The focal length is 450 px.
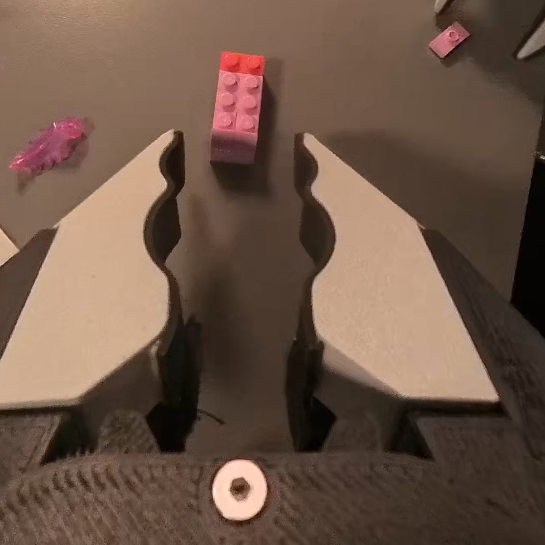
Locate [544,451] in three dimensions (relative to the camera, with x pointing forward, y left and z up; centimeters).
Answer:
(6.6, -3.4, -2.1)

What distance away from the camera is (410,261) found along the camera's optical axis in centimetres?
8.9

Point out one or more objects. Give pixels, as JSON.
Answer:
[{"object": "clear pink shard", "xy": [49, 145]}]

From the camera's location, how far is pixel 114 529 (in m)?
0.052

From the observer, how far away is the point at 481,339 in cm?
7.7

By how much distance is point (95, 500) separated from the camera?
0.177 feet

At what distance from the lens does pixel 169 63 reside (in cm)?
15.9

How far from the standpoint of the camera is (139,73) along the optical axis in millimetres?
157

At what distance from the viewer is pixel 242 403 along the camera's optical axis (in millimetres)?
155

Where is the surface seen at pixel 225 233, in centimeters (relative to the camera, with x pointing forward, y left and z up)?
(15.8, 1.7, 1.6)

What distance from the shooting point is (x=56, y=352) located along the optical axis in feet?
0.233
